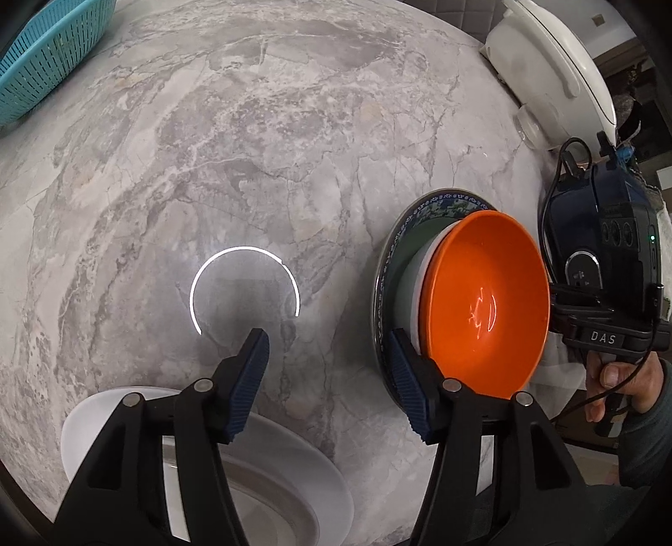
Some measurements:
Question: Depth comparison between the spot at (x=409, y=200) and the spot at (x=376, y=302): which is farther? Tell me briefly.
Answer: It's the spot at (x=409, y=200).

Question: The spot at (x=457, y=381) and the spot at (x=451, y=248): how much farther off is the second one (m)? Tell me briefly.
Answer: 0.067m, approximately.

Question: What's the depth to the spot at (x=367, y=223) (m)? Tell me briefly.
Answer: Somewhere near 0.174m.

Question: Camera distance of the spot at (x=174, y=350) (m)? Tell me briefly.
Answer: It's 0.128m away.

Question: From this vantage point, how far off is the spot at (x=509, y=371) (m)? Tell me briefly.
Answer: Maybe 0.128m.

